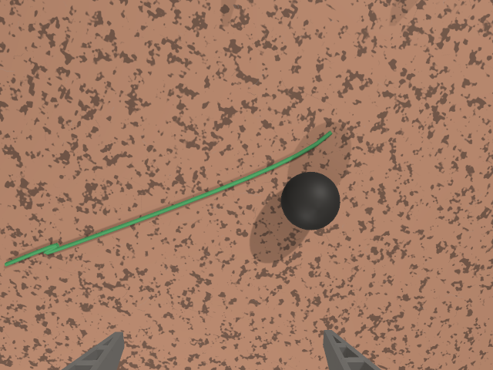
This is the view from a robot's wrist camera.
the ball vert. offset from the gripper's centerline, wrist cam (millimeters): up by 32
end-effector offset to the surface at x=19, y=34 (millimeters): left by 137; up by 134; forward by 124
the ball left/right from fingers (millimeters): right by 51
